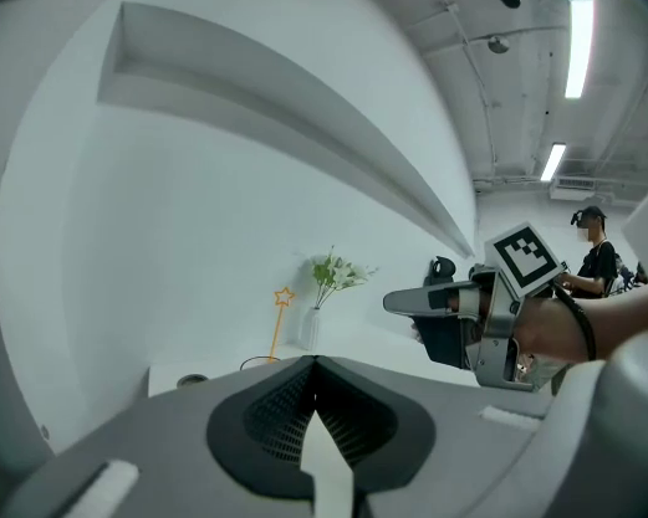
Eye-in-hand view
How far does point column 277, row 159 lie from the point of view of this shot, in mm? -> 487
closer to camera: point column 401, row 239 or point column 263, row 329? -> point column 263, row 329
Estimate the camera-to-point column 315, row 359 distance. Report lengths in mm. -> 98
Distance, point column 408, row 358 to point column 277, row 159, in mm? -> 717
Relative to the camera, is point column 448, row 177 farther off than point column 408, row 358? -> Yes
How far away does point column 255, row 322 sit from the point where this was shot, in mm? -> 472
